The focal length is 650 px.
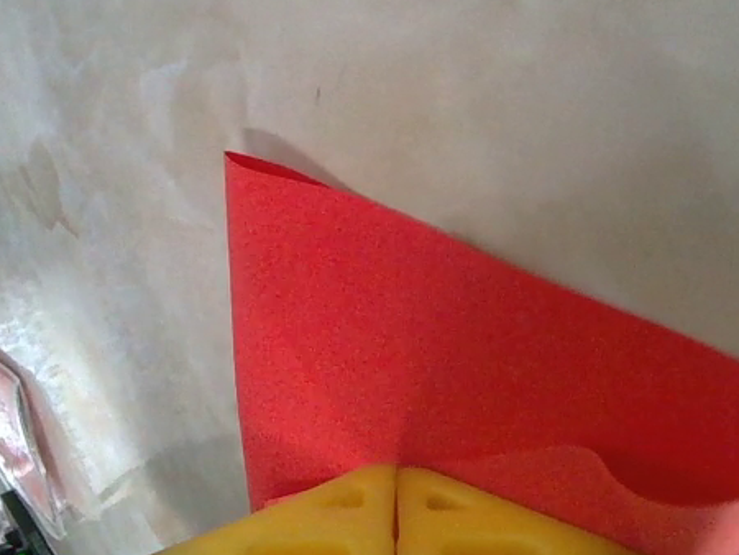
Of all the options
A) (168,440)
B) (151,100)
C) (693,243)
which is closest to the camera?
(693,243)

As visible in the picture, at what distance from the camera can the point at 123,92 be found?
12.8 cm

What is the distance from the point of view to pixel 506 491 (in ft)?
0.255

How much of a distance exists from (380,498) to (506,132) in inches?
1.82

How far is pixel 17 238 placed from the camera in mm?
243

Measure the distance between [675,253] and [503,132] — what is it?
0.020 m

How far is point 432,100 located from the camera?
6.8cm

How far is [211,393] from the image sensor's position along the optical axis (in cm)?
14.4

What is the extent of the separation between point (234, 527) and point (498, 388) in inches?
1.31

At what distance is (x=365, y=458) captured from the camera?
0.322ft

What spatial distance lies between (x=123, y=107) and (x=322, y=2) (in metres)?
0.070

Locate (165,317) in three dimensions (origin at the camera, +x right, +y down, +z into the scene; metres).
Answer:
(-0.047, 0.009, 0.151)

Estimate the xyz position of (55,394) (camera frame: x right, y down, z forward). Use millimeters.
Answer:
(-134, 50, 282)

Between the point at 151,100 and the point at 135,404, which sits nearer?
the point at 151,100

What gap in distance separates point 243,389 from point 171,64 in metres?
0.059

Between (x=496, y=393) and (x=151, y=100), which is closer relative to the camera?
(x=496, y=393)

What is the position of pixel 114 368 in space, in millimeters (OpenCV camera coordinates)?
(-76, 27, 197)

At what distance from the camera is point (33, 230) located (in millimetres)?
222

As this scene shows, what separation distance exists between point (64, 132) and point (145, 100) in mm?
54

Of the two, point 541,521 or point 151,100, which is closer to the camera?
point 541,521

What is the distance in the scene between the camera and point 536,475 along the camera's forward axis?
0.073 metres

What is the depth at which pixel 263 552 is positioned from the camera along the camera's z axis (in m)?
0.070

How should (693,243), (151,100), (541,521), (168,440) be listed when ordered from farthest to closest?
(168,440) > (151,100) > (541,521) > (693,243)
